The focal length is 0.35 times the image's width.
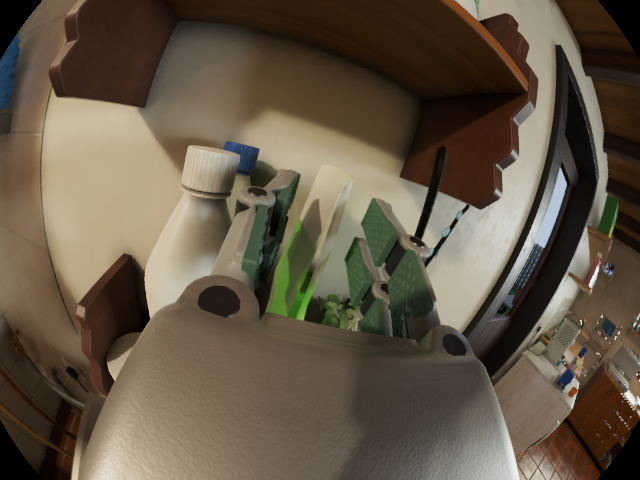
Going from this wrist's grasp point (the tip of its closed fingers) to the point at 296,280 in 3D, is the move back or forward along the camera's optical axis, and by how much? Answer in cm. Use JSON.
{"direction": "forward", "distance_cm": 1.8}

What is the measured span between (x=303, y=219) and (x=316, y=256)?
0.063 meters

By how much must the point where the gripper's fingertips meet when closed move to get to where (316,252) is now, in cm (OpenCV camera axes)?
(-0.4, 1.0, -2.0)

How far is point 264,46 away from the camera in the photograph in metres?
0.166

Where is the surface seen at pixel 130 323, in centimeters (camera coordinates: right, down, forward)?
(-27.6, 12.2, 22.2)

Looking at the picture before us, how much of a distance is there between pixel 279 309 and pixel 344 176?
0.109m

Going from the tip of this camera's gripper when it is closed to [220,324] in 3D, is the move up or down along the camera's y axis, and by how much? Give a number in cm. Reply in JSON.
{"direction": "down", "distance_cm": 1.8}

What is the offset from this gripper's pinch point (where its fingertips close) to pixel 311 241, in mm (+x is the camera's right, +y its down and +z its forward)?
(-8, 5, 12)

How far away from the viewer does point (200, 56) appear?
6.07 inches

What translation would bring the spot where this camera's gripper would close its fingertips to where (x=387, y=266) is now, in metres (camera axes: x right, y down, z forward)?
(0.029, 0.017, -0.030)

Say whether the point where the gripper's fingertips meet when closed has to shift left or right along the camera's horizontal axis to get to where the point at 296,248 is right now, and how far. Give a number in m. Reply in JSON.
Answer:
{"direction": "left", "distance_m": 0.020}

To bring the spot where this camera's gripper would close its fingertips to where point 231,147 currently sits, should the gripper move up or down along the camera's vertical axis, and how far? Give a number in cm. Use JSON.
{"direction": "up", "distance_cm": 7.4}

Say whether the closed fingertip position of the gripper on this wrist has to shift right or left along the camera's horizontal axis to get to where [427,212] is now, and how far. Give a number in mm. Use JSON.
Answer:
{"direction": "right", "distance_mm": 60}

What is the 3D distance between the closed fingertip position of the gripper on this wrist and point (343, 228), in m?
0.150

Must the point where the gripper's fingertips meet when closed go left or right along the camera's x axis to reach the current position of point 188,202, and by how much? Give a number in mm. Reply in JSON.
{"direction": "left", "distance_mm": 78}

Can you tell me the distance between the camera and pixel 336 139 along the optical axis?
0.229 metres

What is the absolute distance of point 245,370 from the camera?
1.06 inches

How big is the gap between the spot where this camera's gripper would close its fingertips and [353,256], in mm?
27

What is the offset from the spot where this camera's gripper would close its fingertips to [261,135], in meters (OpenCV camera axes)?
(-0.064, -0.106, 0.081)

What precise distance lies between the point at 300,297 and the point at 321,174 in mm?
91
